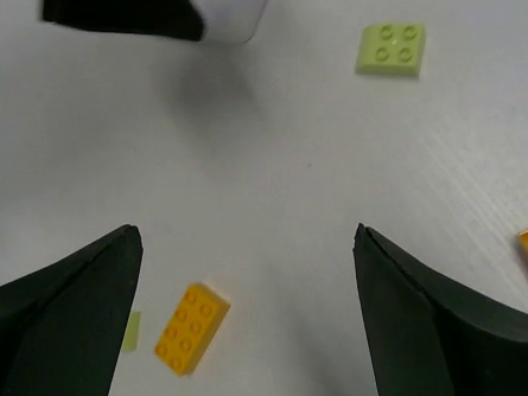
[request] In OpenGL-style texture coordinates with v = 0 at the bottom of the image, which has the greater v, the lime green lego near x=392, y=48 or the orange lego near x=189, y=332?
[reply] The lime green lego
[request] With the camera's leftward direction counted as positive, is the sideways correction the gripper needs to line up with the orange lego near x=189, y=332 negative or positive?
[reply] Positive
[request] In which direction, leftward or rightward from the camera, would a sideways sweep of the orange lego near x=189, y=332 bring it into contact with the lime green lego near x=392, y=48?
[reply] Rightward
